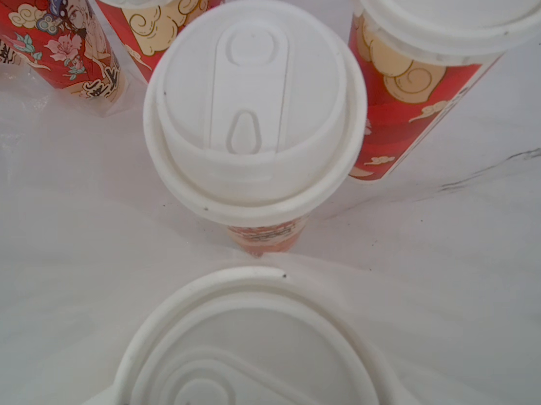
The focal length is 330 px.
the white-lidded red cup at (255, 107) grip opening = 8.1 centimetres
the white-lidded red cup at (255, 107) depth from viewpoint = 11.7 centimetres
